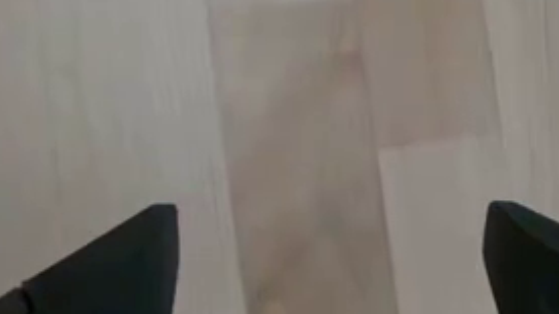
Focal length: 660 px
| the point at (323, 140) depth value | 20 centimeters |
| the point at (280, 189) z-depth | 19 centimeters |
| camera-to-point at (284, 124) distance | 20 centimeters |
| measured depth of the point at (400, 264) | 21 centimeters |
| camera-to-point at (235, 268) distance | 19 centimeters |
